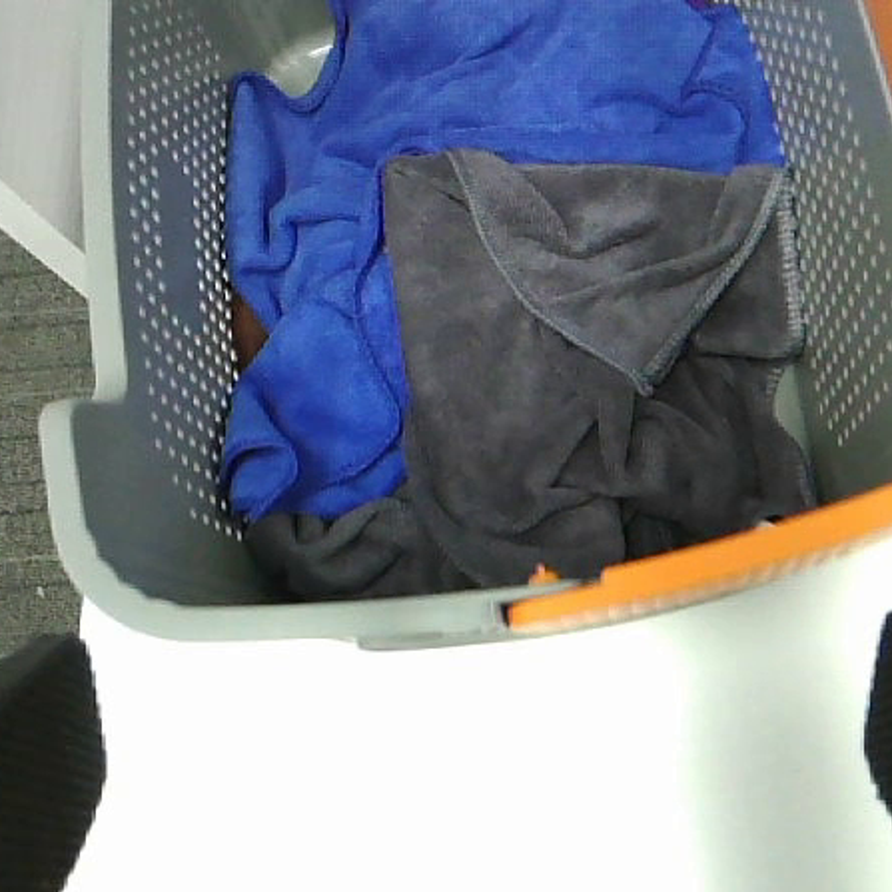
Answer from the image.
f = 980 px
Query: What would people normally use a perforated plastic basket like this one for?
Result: Holding or carrying laundry
Query: Does the ray from the fingers go within 30 mm of the grey cloth at (601, 340)? (Y/N)
Result: N
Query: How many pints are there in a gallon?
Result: Eight pints
Query: Move the jaws to point at the point at (442, 118): how far each way?
Result: Left: 11 mm / up: 48 mm
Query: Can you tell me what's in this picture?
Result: A view from above into a grey perforated basket with orange parts, holding blue and dark grey cloths.
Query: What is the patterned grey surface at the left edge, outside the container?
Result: It looks like a carpeted floor.
